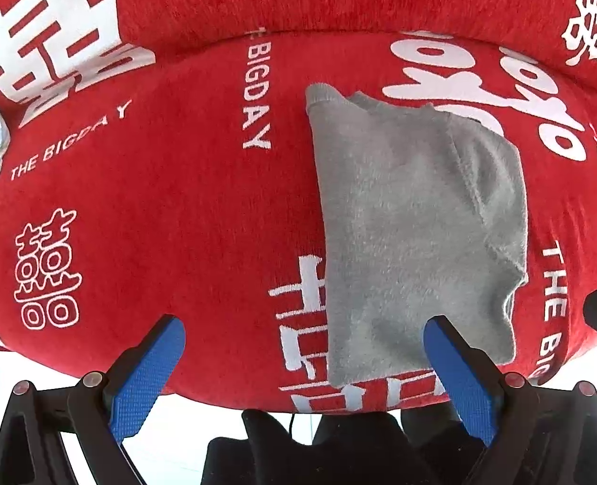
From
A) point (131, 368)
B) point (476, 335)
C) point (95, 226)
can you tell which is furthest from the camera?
point (95, 226)

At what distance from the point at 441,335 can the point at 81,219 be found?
424 mm

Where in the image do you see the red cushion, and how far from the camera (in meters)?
[168,213], 0.321 meters

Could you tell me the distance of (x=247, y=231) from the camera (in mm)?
305

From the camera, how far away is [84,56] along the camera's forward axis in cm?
29.3

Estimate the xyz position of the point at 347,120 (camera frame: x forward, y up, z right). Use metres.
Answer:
(0.262, 0.117, 0.047)

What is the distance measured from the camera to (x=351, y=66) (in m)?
0.333

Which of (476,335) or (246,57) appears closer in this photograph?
(476,335)

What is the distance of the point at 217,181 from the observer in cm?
31.9

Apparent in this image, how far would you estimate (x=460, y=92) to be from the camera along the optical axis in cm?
31.5

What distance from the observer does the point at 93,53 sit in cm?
29.1

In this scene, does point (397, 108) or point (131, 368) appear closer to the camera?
point (131, 368)

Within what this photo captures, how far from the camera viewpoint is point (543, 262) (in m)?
0.269

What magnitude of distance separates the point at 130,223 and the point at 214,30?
291 mm

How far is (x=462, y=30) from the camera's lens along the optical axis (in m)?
0.304

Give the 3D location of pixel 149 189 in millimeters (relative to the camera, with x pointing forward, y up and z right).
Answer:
(327, 64, -185)

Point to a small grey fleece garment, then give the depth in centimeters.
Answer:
(415,232), 24.2 centimeters

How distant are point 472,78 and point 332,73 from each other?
8.20 inches

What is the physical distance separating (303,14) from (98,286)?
0.449m
